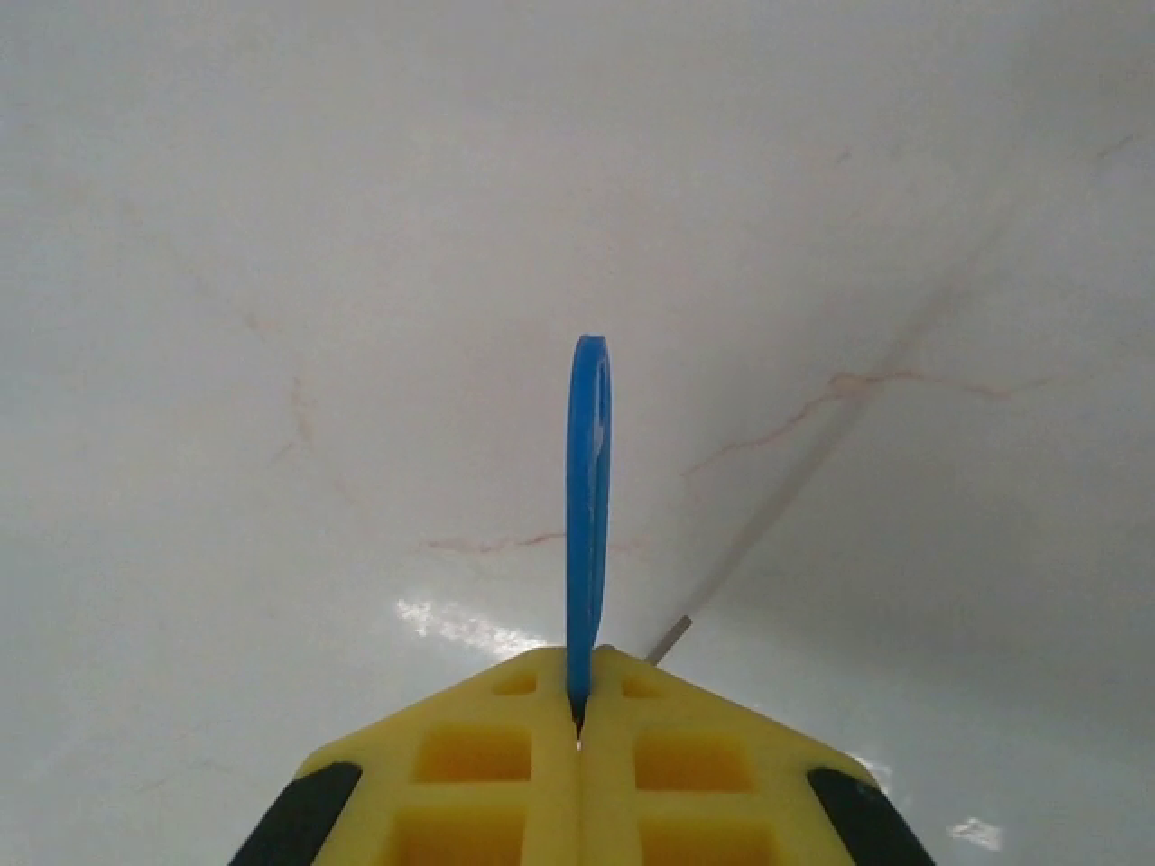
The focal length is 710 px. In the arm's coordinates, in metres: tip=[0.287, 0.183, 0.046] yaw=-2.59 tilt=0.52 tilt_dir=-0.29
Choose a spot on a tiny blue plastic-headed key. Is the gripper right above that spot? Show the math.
Tiny blue plastic-headed key: pixel (580, 527)
Spot straight below the gripper: (653, 604)
Error right in the picture: about 0.004 m
Error up in the picture: about 0.025 m
Picture right, in the arm's axes = (cos(yaw), sin(yaw)) = (cos(-2.59), sin(-2.59)) = (-0.852, -0.524)
Picture up, in the arm's axes = (-sin(yaw), cos(yaw)) = (0.524, -0.852)
Move = error right * picture right + error up * picture up = 0.004 * (-0.852, -0.524) + 0.025 * (0.524, -0.852) = (0.010, -0.023) m
Target = tip + move = (0.287, 0.183) + (0.010, -0.023) = (0.297, 0.160) m
Distance to move = sqrt(0.010^2 + (-0.023)^2) = 0.025 m
Lined up (within 0.02 m)? 0.025 >= 0.02, so no
